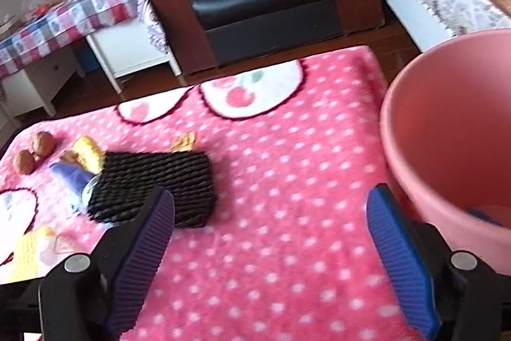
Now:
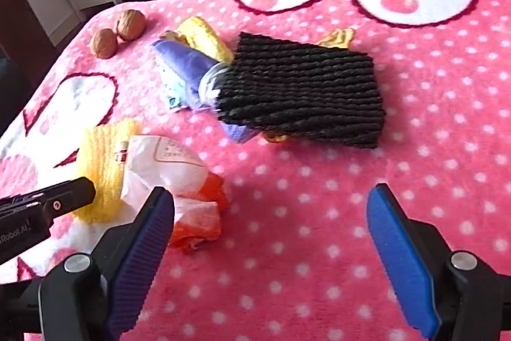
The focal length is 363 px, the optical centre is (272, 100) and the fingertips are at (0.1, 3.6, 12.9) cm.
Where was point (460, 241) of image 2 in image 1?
[266, 288]
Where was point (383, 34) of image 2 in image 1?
[225, 129]
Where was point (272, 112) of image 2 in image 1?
[122, 211]
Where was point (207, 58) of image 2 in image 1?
[88, 173]
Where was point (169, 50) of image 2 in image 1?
[60, 170]
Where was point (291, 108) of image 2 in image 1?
[137, 207]
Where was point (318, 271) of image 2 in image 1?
[167, 319]
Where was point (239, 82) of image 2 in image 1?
[102, 192]
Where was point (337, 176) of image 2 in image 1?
[180, 251]
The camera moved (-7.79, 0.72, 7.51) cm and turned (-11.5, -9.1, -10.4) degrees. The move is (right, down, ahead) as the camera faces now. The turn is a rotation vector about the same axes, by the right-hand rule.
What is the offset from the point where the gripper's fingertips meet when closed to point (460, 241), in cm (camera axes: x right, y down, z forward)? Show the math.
In image 1: (266, 288)
Lens distortion: too large to triangulate
Estimated depth: about 14.7 cm
Right of the camera: about 9.0 cm
Down from the camera: about 6.8 cm
Offset = (right, down, depth) - fingertips = (9.0, 6.8, 14.7) - (0.1, 3.6, 12.9) = (8.9, 3.2, 1.8) cm
If I closed now, would that point be between the fingertips? no
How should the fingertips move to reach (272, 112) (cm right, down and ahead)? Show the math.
In image 1: (122, 211)
Lens distortion: too large to triangulate
Estimated depth: about 19.4 cm
Right of the camera = (x - centre x) * depth / focal length = (272 - 272) * 19.4 / 363 = 0.0 cm
Down from the camera = (y - centre y) * depth / focal length = (112 - 100) * 19.4 / 363 = 0.6 cm
Offset = (right, down, depth) - fingertips = (0.0, 0.6, 19.4) - (0.1, 3.6, 12.9) = (-0.1, -3.0, 6.5) cm
If I closed now, would that point be between the fingertips? no
